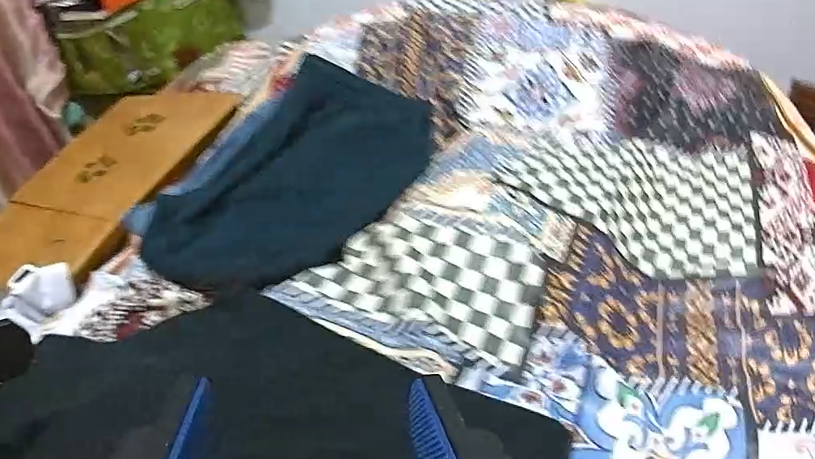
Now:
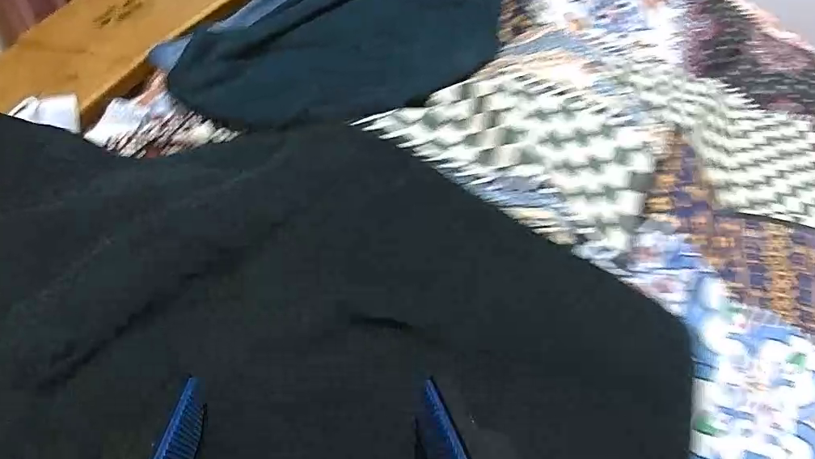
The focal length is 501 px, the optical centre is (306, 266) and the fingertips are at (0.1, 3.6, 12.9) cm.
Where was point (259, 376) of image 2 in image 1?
out of view
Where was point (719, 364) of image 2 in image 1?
[614, 447]
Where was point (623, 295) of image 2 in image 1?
[504, 412]
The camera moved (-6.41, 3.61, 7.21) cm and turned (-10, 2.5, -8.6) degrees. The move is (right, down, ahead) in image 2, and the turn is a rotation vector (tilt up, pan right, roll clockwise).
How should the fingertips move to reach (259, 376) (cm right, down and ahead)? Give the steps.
In image 1: out of view, so can't triangulate
Estimated depth ≈ 15.4 cm
Right of the camera = (x - centre x) · depth / focal length = (259 - 306) · 15.4 / 501 = -1.4 cm
Down from the camera = (y - centre y) · depth / focal length = (376 - 266) · 15.4 / 501 = 3.4 cm
From the fingertips = (right, down, depth) - fingertips = (-1.4, 3.4, 15.4) - (0.1, 3.6, 12.9) = (-1.5, -0.2, 2.5) cm
Would the fingertips close on that exact spot? no
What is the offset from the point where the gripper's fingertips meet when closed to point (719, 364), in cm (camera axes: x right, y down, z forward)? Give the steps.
In image 1: (614, 447)
Lens distortion: too large to triangulate
Estimated depth ≈ 19.8 cm
Right of the camera ≈ 22.4 cm
Down from the camera ≈ 5.3 cm
From the fingertips = (right, down, depth) - fingertips = (22.4, 5.3, 19.8) - (0.1, 3.6, 12.9) = (22.3, 1.7, 6.9) cm
Would the fingertips close on that exact spot? no
